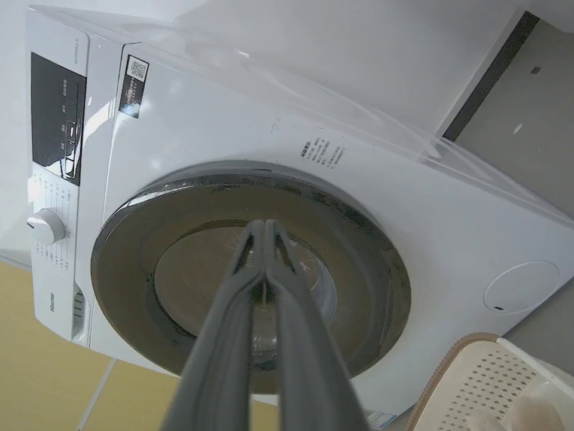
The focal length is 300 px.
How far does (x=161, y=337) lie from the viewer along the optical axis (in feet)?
1.724

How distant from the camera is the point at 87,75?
31.8cm

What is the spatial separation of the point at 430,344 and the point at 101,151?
0.625 metres

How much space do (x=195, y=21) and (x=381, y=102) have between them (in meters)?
0.525

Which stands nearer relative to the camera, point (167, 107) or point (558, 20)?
point (167, 107)

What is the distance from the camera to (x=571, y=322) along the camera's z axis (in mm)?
472

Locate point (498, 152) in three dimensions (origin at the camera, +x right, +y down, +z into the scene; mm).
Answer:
(483, -144, 707)

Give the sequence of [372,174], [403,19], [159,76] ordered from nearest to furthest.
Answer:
[159,76] < [372,174] < [403,19]

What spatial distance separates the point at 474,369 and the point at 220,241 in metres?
0.458

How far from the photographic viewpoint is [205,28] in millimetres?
707

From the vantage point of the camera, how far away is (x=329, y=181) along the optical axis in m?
0.381

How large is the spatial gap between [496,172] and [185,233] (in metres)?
0.628

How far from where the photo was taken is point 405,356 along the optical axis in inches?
22.60

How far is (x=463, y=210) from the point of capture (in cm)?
41.0

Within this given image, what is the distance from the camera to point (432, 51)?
75.5 cm

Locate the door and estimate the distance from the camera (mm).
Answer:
(130, 270), 433 mm

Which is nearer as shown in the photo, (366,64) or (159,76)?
(159,76)

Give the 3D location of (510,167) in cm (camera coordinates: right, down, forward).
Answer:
(48.1, -10.4, 66.8)
